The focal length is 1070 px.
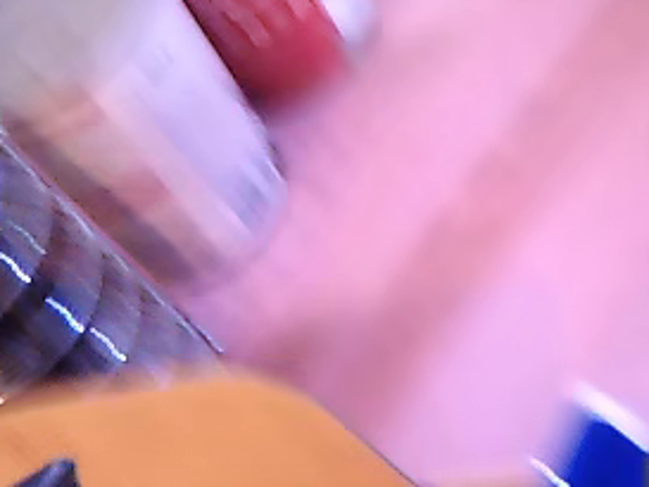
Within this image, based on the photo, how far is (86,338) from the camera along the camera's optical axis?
0.359m

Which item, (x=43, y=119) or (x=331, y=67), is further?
(x=331, y=67)

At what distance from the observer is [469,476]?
1.182 feet

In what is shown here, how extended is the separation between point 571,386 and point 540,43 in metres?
0.175

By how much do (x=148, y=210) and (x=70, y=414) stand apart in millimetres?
125

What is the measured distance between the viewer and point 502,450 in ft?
1.182

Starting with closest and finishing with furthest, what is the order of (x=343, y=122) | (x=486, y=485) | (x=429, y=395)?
(x=486, y=485)
(x=429, y=395)
(x=343, y=122)

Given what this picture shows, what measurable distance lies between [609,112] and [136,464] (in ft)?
0.768

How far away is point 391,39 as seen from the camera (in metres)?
0.521

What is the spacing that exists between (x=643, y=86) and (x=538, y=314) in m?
0.112

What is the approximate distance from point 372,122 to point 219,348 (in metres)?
0.127

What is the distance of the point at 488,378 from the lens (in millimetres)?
381

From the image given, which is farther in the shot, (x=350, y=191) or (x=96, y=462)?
(x=350, y=191)

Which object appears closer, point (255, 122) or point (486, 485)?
point (486, 485)

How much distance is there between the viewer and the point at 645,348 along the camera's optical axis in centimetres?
36.2

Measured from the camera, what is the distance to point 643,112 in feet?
1.395

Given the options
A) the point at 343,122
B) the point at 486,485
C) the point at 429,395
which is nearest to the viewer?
the point at 486,485

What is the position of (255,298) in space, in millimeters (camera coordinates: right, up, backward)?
(-29, -23, -454)

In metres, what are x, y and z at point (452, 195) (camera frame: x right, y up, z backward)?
(0.053, 0.020, -0.441)

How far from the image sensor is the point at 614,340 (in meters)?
0.369

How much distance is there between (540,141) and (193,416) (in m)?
0.204

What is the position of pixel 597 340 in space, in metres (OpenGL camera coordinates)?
(0.094, -0.034, -0.371)

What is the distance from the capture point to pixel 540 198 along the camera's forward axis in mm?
421
